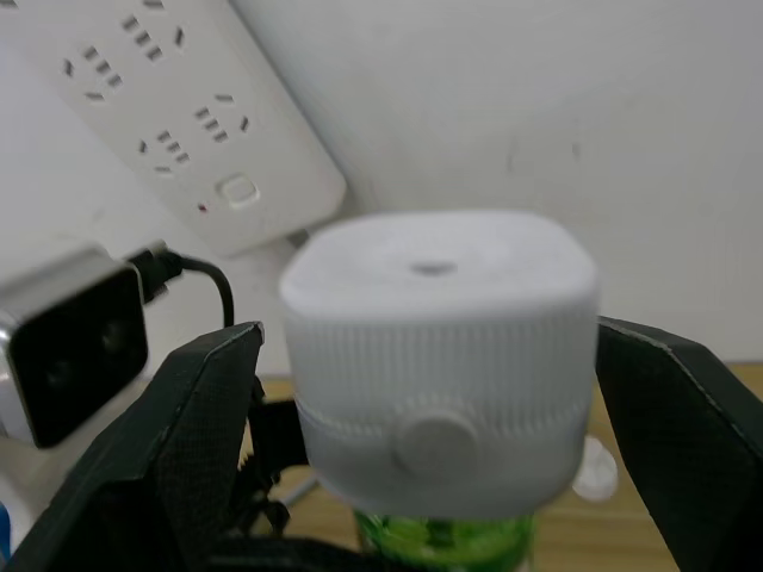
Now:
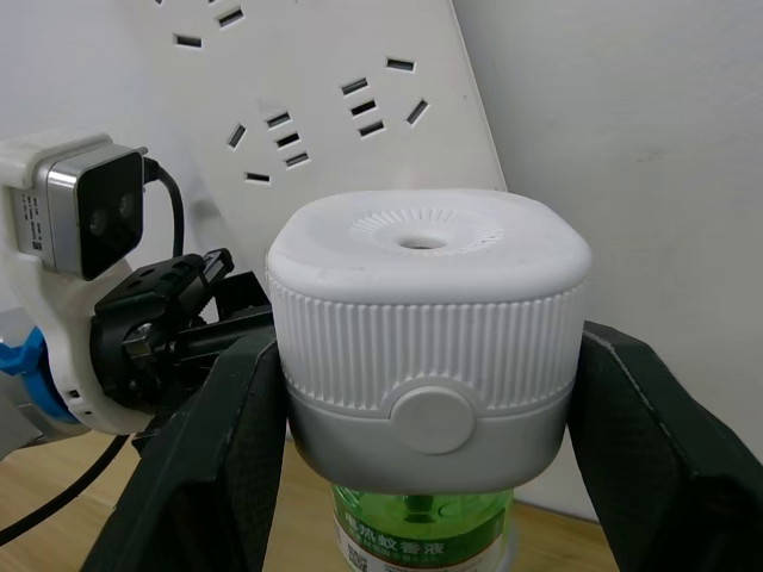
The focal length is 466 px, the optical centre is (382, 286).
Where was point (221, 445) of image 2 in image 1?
on the gripper
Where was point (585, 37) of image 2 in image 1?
out of view
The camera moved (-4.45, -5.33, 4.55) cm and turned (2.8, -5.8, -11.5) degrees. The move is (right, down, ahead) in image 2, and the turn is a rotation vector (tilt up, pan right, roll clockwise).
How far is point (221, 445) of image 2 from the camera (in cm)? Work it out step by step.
In image 1: it moves with the camera, so can't triangulate
Estimated depth ≈ 6.1 cm
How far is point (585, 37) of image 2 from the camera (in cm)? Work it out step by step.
In image 1: out of view, so can't triangulate
Estimated depth ≈ 18.8 cm
